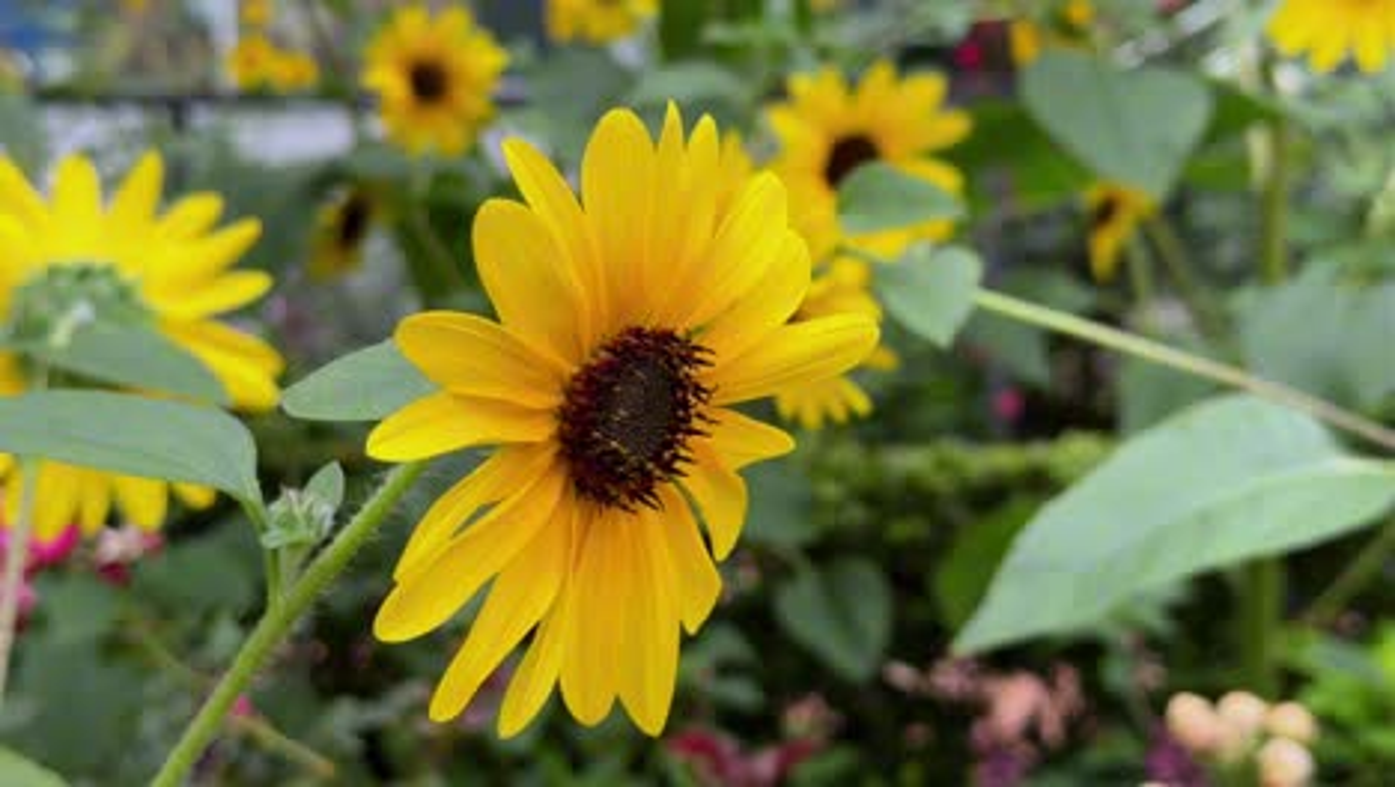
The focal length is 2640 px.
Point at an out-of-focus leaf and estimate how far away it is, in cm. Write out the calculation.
Position in the image: (1119, 117)
Opposite edges: (1023, 81), (1193, 144)
Span in the image = sqrt((1193 - 1023)**2 + (144 - 81)**2) = 181 px
True span ~ 6.2 cm
Distance from the camera = focal length * true span / span in the image = 2640 * 6.2 / 181 = 90.4 cm
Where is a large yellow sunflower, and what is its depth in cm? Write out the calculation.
Position in the image: (600, 415)
Opposite edges: (505, 731), (701, 123)
Span in the image = sqrt((701 - 505)**2 + (731 - 123)**2) = 639 px
True span ~ 9.8 cm
Distance from the camera = focal length * true span / span in the image = 2640 * 9.8 / 639 = 40.5 cm
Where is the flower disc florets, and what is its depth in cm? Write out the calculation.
Position in the image: (633, 415)
Opposite edges: (597, 502), (669, 332)
Span in the image = sqrt((669 - 597)**2 + (502 - 332)**2) = 185 px
True span ~ 2.9 cm
Distance from the camera = focal length * true span / span in the image = 2640 * 2.9 / 185 = 41.4 cm
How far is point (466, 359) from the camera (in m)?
0.383
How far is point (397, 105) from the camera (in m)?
1.130
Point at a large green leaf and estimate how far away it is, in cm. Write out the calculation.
Position in the image: (132, 362)
Opposite edges: (16, 347), (222, 386)
Span in the image = sqrt((222 - 16)**2 + (386 - 347)**2) = 210 px
True span ~ 3.9 cm
Distance from the camera = focal length * true span / span in the image = 2640 * 3.9 / 210 = 49.0 cm
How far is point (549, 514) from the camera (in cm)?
41.2
